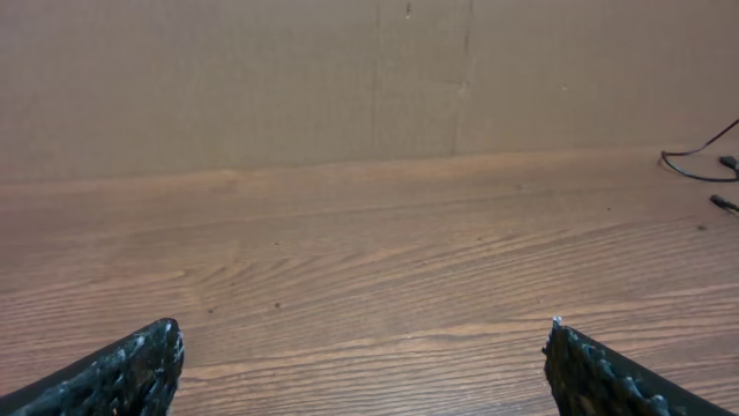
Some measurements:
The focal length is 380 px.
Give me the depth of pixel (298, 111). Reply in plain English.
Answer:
Somewhere near 582mm.
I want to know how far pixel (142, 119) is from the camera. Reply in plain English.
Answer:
Depth: 540mm.
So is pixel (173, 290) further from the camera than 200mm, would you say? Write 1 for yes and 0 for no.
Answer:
1
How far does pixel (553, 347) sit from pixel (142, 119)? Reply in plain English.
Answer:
Close to 606mm.
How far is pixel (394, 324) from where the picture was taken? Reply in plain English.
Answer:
323mm from the camera.
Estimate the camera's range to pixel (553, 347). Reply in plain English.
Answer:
Maybe 94mm.
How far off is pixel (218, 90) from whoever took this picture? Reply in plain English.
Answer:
It's about 544mm away.
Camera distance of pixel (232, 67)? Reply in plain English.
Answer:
Approximately 534mm.
